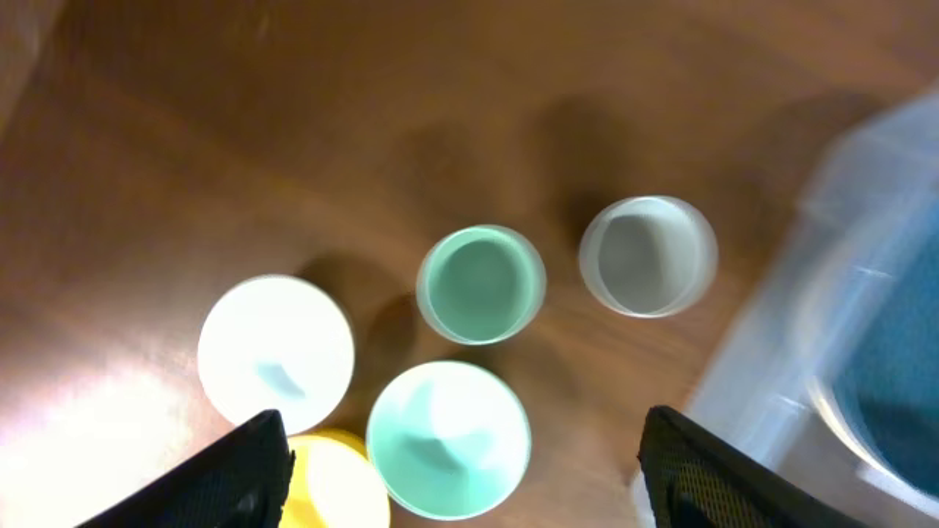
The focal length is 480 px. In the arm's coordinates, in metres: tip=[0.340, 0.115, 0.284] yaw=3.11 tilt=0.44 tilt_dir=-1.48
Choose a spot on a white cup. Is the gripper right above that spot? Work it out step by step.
White cup: at (650, 242)
Spot straight below the gripper: (490, 300)
Error right in the image ≈ 0.127 m
Error up in the image ≈ 0.049 m
Image right, in the arm's axes = (cos(yaw), sin(yaw)) = (cos(3.11), sin(3.11)) = (-1.000, 0.032)
Image up, in the arm's axes = (-sin(yaw), cos(yaw)) = (-0.032, -1.000)
Move = error right × image right + error up × image up = 0.127 × (-1.000, 0.032) + 0.049 × (-0.032, -1.000) = (-0.129, -0.045) m
New position = tip + move = (0.340, 0.115) + (-0.129, -0.045) = (0.211, 0.070) m
Distance to move = √((-0.129)² + (-0.045)²) = 0.137 m
Lined up (within 0.02 m)? 0.137 ≥ 0.02, so no
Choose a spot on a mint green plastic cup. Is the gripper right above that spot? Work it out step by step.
Mint green plastic cup: at (448, 434)
Spot straight below the gripper: (490, 300)
Error right in the image ≈ -0.034 m
Error up in the image ≈ -0.113 m
Image right, in the arm's axes = (cos(yaw), sin(yaw)) = (cos(3.11), sin(3.11)) = (-1.000, 0.032)
Image up, in the arm's axes = (-sin(yaw), cos(yaw)) = (-0.032, -1.000)
Move = error right × image right + error up × image up = -0.034 × (-1.000, 0.032) + (-0.113) × (-0.032, -1.000) = (0.038, 0.112) m
New position = tip + move = (0.340, 0.115) + (0.038, 0.112) = (0.378, 0.227) m
Distance to move = √(0.038² + 0.112²) = 0.118 m
Lined up (within 0.02 m)? 0.118 ≥ 0.02, so no
